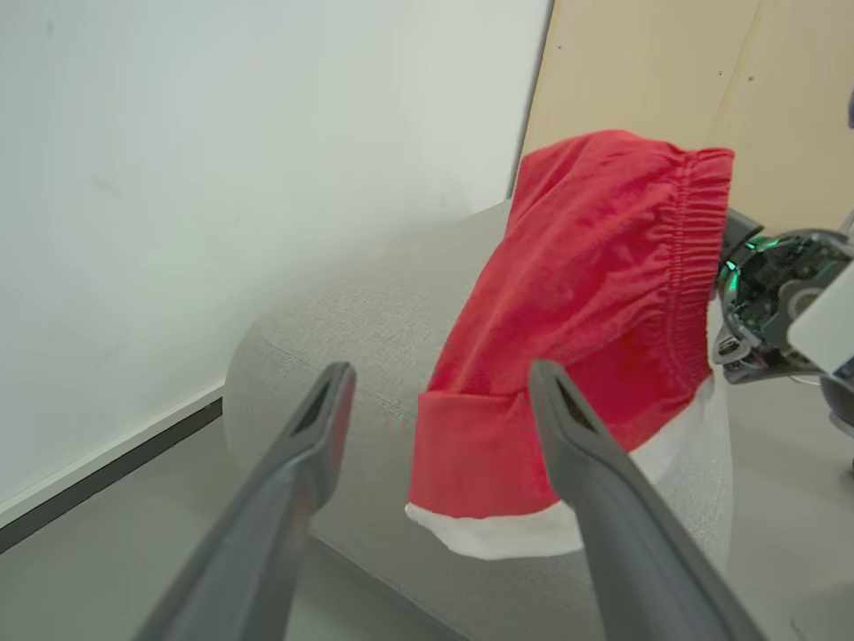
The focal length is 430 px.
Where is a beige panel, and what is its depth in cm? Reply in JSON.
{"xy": [663, 71], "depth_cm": 123.3}
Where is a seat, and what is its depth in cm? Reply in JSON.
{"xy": [360, 321], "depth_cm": 49.9}
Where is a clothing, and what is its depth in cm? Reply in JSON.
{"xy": [593, 294], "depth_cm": 18.6}
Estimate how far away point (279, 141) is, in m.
0.707
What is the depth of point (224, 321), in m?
0.750
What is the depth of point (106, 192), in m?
0.518
